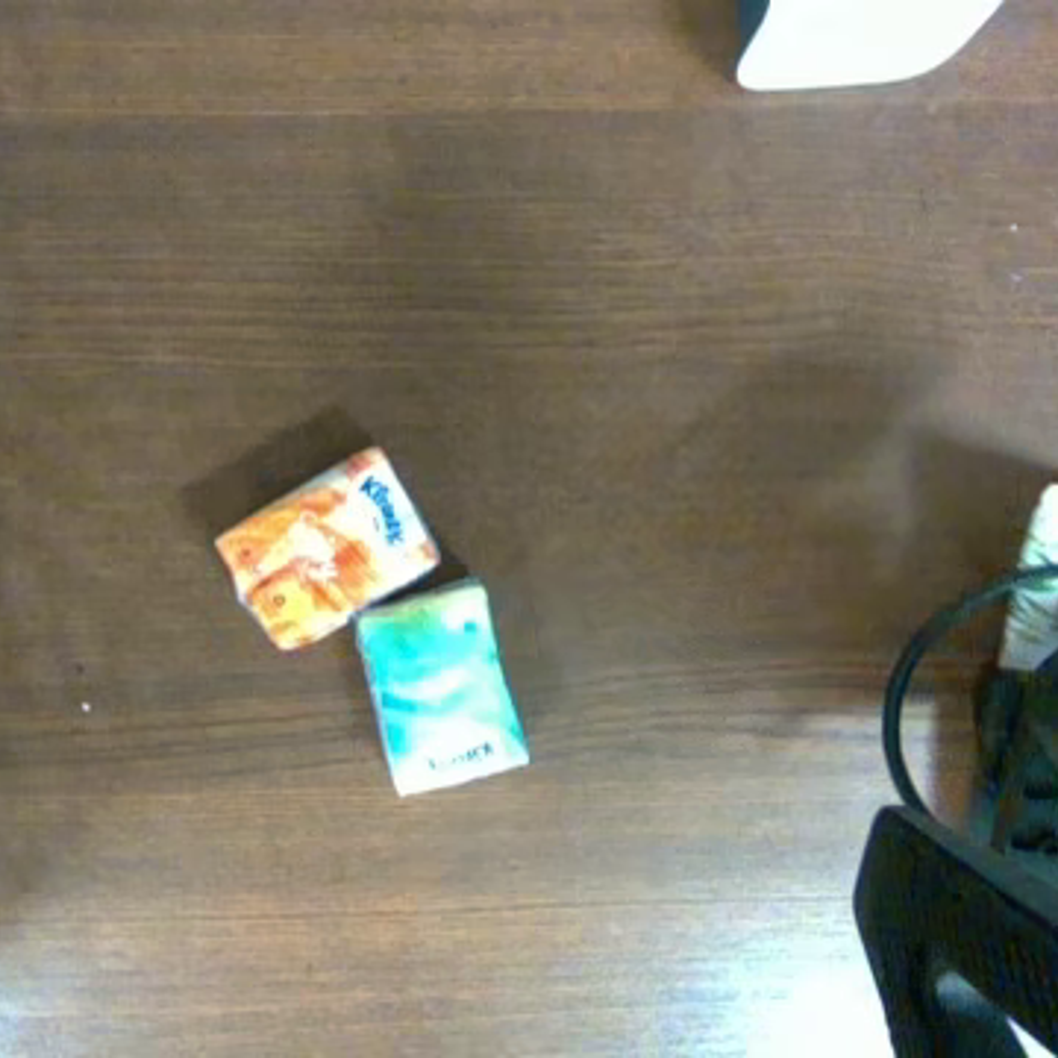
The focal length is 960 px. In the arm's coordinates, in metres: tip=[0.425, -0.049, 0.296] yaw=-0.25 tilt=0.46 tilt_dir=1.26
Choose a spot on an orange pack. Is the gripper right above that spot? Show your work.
Orange pack: pixel (330, 548)
Going straight down, the gripper lands at: (370, 617)
Error right in the image ≈ -0.016 m
Error up in the image ≈ 0.027 m
Image right, in the arm's axes = (cos(yaw), sin(yaw)) = (cos(-0.25), sin(-0.25)) = (0.969, -0.247)
Image up, in the arm's axes = (-sin(yaw), cos(yaw)) = (0.247, 0.969)
Move = error right * image right + error up * image up = -0.016 * (0.969, -0.247) + 0.027 * (0.247, 0.969) = (-0.009, 0.030) m
Goal = tip + move = (0.425, -0.049) + (-0.009, 0.030) = (0.416, -0.019) m
Length of the move = sqrt((-0.009)^2 + 0.030^2) = 0.031 m
Lined up (within 0.02 m)? 0.031 >= 0.02, so no
